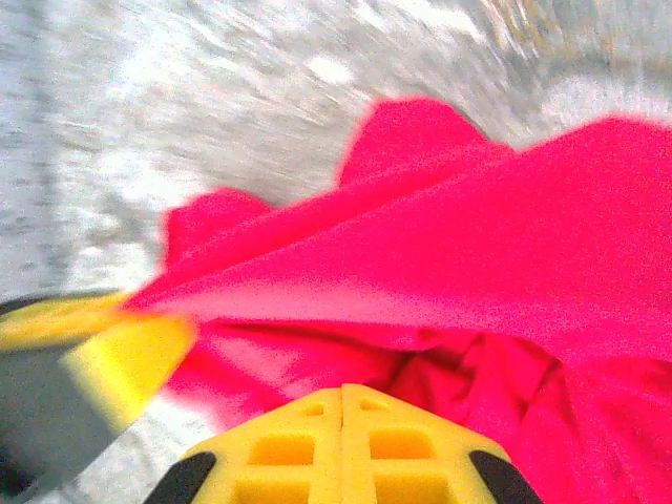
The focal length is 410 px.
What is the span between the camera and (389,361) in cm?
21.2

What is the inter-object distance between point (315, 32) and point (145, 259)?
274 millimetres

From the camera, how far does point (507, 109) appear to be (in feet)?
0.685

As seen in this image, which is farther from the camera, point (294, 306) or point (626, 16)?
point (626, 16)

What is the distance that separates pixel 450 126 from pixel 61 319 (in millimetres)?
201

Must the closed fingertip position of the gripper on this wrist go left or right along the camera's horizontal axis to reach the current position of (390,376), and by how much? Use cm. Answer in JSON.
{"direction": "right", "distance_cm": 2.6}

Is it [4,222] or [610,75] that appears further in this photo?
[4,222]

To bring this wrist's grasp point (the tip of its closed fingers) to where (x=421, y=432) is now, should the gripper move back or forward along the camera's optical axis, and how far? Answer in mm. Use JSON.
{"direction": "back", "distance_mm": 23}

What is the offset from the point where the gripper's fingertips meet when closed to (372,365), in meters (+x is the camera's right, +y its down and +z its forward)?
(0.016, 0.022, 0.113)

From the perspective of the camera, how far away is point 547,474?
17.1cm

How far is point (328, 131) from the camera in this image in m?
0.273

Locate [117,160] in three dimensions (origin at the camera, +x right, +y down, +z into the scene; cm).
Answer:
(-23.3, -9.8, 43.0)

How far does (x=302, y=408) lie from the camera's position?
8.0cm

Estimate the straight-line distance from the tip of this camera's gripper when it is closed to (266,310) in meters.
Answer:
0.068

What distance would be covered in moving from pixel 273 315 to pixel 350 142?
0.146 m

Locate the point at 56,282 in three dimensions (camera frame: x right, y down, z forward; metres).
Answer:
(-0.407, 0.044, 0.588)

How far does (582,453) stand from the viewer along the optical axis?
0.549 ft

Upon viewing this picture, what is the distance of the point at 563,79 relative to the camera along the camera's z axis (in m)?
0.194

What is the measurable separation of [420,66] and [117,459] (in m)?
0.525

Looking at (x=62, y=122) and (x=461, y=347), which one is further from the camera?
(x=62, y=122)

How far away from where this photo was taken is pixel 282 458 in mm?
73

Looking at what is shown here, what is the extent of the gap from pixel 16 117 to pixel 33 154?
0.051 m

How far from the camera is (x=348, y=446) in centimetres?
6.5

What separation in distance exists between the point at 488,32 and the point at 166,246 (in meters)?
0.307

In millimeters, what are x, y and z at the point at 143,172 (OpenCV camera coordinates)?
(-192, -79, 403)

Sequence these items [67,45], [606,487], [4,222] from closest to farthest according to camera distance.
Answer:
[606,487] → [67,45] → [4,222]

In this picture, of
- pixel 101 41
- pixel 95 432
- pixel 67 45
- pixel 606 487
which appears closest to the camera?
pixel 95 432
